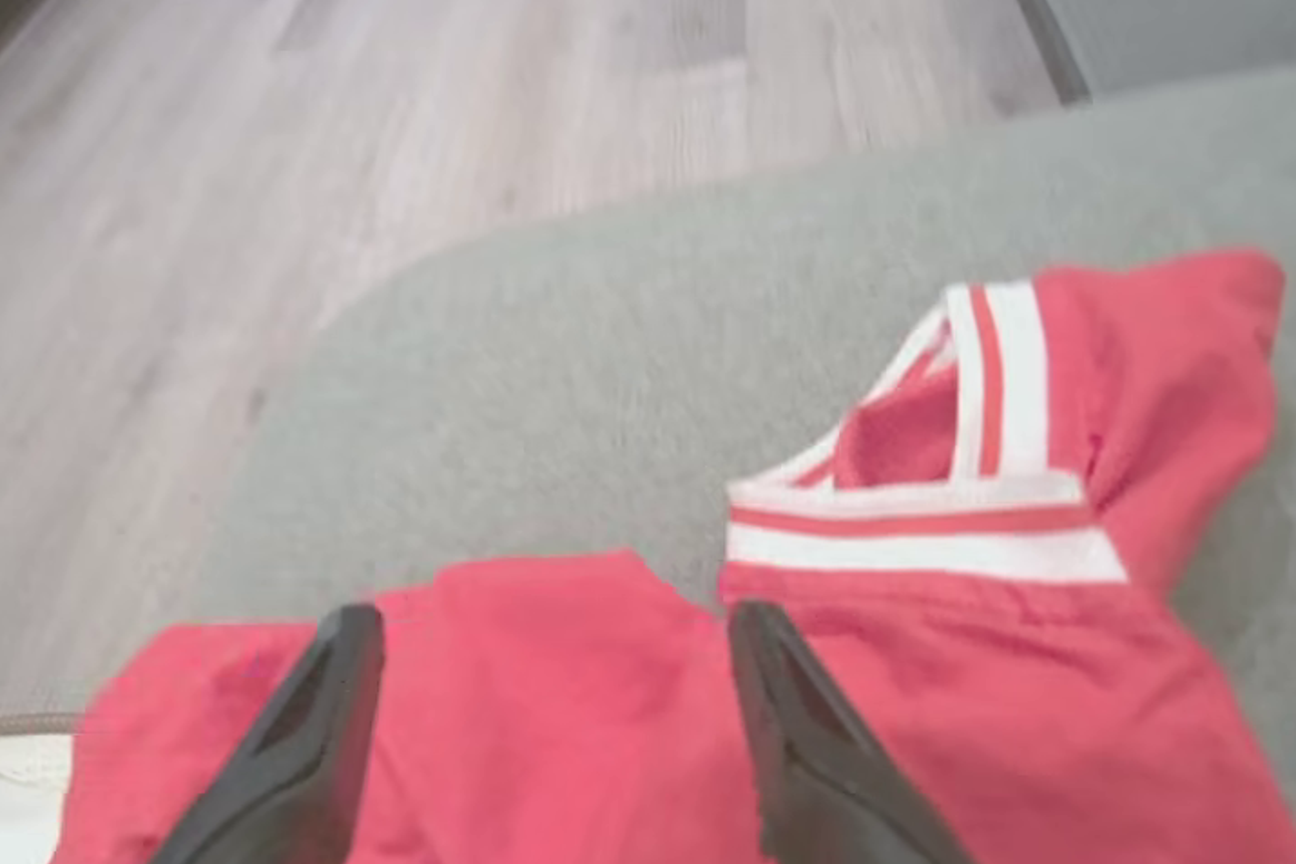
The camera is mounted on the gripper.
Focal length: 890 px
Operator: Sweeping your eyes across from the left edge, would the garment at (1052, 460) be seen before or after the midpoint?
Robot: after
Operator: To get the garment at (1052, 460) centred in the shot as soon as possible, should the camera turn left or right?
Robot: right
